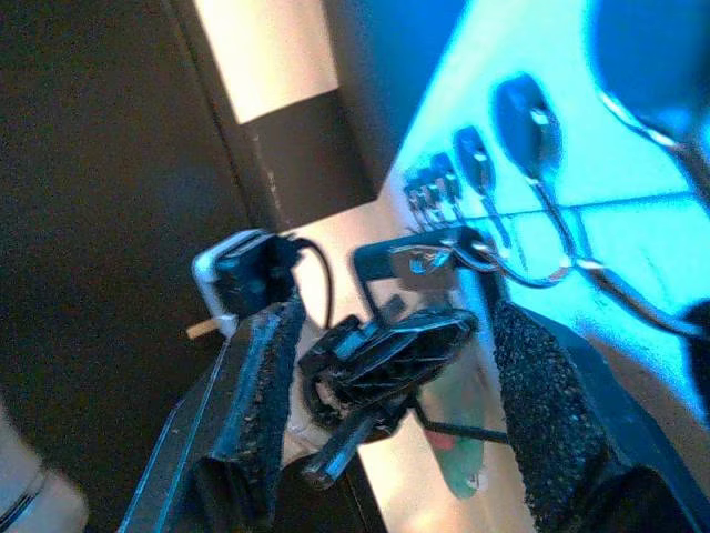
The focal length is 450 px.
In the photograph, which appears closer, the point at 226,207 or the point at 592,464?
the point at 592,464

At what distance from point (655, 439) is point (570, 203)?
1.78 inches

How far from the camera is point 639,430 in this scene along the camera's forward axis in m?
0.067

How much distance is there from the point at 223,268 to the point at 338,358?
73 millimetres

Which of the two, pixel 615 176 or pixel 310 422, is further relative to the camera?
pixel 310 422

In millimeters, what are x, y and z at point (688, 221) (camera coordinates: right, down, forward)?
(48, -5, 64)

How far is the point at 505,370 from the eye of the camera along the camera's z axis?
0.336 feet

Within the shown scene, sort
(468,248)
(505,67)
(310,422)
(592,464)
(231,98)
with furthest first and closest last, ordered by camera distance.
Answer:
1. (231,98)
2. (310,422)
3. (468,248)
4. (505,67)
5. (592,464)

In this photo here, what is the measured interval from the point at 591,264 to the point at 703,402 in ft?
0.100

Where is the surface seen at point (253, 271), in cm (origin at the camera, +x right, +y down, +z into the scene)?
(-5.3, 0.6, 23.5)

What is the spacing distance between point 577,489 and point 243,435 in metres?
0.053

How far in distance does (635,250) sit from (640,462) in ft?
0.116

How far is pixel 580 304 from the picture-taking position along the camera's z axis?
104 millimetres

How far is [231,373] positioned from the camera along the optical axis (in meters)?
0.079

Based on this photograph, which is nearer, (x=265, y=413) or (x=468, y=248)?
(x=265, y=413)

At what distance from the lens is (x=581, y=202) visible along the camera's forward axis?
8.8cm

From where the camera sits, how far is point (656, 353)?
8.4 cm

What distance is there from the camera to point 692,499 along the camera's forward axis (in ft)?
0.200

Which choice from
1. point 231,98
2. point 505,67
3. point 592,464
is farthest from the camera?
point 231,98

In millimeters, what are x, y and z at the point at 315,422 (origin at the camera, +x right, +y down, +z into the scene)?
(-20, 82, 226)

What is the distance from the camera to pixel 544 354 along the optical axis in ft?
0.277

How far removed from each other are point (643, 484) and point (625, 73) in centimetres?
5.8

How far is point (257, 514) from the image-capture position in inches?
2.94
